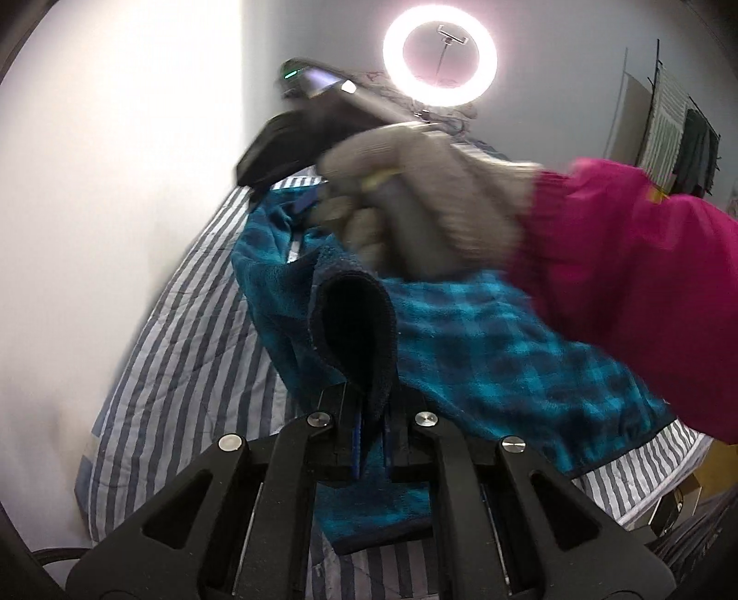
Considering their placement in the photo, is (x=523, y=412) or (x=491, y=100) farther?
(x=491, y=100)

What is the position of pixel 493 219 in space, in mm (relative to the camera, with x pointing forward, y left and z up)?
(137, -66, 39)

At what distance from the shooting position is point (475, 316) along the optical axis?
0.318m

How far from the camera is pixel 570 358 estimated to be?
0.277m

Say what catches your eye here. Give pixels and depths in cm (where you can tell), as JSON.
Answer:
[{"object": "pink sleeve", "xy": [646, 286]}, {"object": "lit ring light", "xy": [441, 58]}, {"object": "striped bed", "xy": [185, 351], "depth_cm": 25.4}]

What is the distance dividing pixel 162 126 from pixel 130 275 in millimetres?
231

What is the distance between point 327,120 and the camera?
15.3 cm

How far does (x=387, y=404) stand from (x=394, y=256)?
96 millimetres

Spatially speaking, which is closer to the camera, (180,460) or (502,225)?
(502,225)

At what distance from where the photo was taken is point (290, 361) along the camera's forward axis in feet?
0.741

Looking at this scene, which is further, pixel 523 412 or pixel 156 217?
pixel 156 217

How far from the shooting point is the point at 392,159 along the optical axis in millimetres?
146

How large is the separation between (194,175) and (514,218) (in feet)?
1.677

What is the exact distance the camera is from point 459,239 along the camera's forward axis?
0.482ft

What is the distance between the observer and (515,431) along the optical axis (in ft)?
0.695

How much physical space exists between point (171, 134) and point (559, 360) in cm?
63.9

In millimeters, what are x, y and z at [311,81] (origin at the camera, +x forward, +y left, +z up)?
(176, 46, 170)

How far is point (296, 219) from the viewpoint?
0.430 m
